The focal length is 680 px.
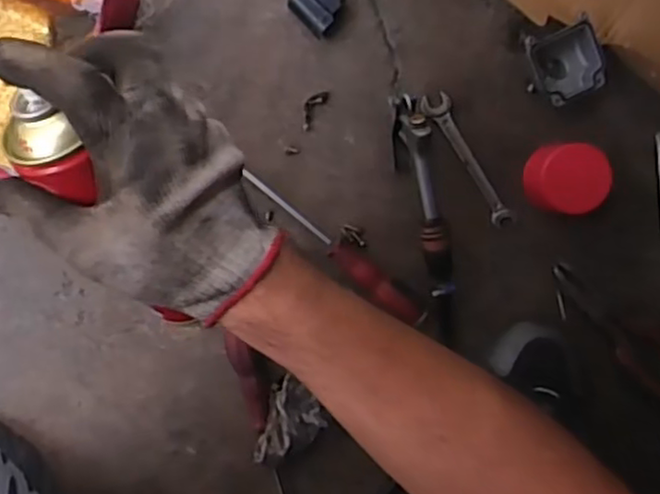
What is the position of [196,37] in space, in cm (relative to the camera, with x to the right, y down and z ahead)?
(-12.6, -19.8, 63.2)

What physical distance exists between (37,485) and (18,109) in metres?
0.457

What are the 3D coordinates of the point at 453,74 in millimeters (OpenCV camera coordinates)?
(118, -166, 651)

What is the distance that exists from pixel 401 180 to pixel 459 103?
0.306 ft

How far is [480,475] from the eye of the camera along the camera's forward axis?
0.350m

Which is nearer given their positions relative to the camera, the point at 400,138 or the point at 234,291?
the point at 234,291

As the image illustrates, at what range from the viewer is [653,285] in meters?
0.696

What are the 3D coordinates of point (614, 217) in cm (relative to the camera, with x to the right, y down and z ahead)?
(29.0, -3.0, 69.9)

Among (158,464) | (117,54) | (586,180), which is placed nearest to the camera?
(117,54)

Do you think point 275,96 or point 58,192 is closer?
point 58,192

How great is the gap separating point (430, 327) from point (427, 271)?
2.39 inches

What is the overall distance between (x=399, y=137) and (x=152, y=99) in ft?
1.088

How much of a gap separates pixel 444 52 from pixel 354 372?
40.7 cm

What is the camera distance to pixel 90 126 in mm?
291

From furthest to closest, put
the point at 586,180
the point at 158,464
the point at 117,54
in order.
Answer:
the point at 158,464
the point at 586,180
the point at 117,54

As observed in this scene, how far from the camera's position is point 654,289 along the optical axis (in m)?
0.697

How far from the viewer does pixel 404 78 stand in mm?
654

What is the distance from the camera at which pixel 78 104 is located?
11.26 inches

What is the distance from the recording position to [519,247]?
0.677 m

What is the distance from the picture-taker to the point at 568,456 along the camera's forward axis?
35.3 centimetres

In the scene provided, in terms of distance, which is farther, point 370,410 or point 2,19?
point 2,19

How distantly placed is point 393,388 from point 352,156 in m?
0.351

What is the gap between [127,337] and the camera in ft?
2.169
